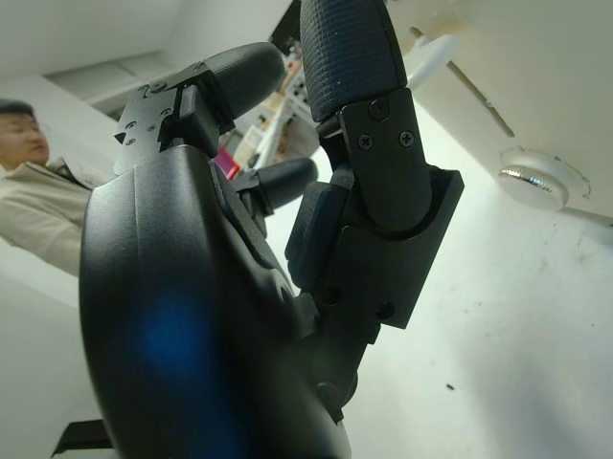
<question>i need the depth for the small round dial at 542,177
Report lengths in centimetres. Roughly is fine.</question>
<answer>12 cm.</answer>
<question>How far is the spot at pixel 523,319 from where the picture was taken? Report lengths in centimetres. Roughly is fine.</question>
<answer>15 cm.</answer>
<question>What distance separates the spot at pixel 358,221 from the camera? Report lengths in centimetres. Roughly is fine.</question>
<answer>7 cm.</answer>
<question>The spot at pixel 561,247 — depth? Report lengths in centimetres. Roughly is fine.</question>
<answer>15 cm.</answer>
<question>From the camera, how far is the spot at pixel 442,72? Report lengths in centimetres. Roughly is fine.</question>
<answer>12 cm.</answer>
